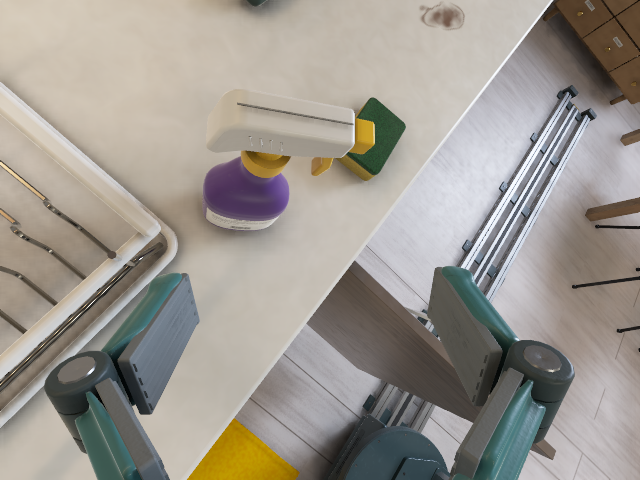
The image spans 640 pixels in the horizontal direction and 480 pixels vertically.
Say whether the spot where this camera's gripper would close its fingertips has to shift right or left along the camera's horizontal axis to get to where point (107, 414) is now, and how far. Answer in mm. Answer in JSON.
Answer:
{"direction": "left", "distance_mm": 46}

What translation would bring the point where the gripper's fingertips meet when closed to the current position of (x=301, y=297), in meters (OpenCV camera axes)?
(-0.019, 0.048, 0.261)

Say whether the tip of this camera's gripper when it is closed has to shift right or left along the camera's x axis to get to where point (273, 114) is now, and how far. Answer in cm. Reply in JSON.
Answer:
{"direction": "left", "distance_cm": 2.2}

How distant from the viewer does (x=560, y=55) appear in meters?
2.19

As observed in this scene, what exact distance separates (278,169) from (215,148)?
0.04 m

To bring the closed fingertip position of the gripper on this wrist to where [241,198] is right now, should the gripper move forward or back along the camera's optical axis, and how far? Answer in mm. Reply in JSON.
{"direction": "forward", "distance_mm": 144}

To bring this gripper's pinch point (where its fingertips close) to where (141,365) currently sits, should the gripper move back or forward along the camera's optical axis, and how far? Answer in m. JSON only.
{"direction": "back", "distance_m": 0.040}

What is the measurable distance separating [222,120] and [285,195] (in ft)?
0.43

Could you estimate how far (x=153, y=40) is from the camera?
384 mm

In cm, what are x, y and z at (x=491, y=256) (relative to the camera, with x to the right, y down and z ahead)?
(87.6, 8.4, 166.7)

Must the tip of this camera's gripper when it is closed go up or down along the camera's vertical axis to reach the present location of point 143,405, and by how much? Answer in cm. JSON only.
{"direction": "down", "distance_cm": 2.8}

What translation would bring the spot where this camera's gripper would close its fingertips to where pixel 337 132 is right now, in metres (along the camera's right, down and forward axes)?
(0.013, -0.084, 0.054)

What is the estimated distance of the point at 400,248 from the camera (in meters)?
1.52

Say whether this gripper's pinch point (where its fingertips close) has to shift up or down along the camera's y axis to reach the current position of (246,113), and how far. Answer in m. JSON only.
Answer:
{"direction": "up", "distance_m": 0.089}

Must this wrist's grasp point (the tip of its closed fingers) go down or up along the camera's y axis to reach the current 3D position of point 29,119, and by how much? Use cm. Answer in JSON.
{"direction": "up", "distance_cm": 11.2}

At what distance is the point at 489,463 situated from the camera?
0.215 ft

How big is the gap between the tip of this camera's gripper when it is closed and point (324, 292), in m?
0.28

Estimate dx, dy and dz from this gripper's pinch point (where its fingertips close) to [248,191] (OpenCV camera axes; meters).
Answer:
(-0.055, -0.061, 0.130)

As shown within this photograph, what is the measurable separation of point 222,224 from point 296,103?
19.9 cm

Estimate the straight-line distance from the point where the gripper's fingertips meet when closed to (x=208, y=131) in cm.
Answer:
12.5
